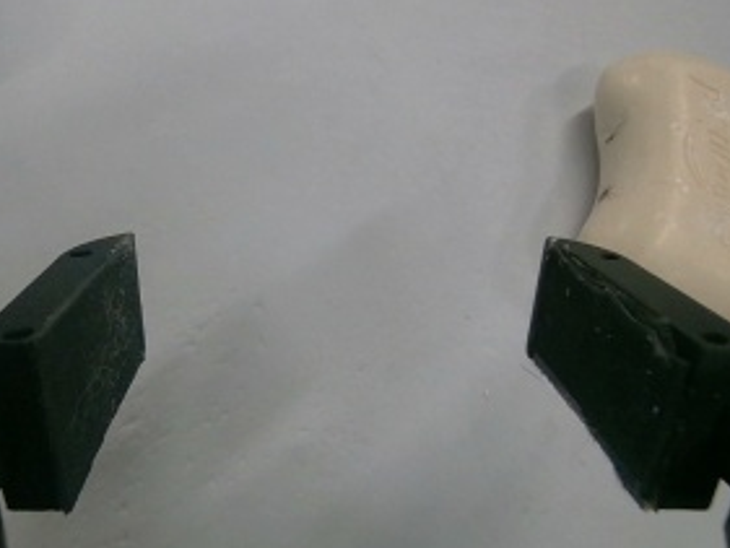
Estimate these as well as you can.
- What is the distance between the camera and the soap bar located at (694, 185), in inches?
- 6.2 in.
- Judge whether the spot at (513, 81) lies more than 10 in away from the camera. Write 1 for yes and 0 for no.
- 0
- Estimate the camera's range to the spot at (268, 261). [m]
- 0.147 m.
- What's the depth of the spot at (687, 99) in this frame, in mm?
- 171 mm.
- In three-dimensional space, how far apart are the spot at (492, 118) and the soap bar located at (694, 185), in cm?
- 6.2 cm.
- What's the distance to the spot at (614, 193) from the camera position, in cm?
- 16.3 cm.
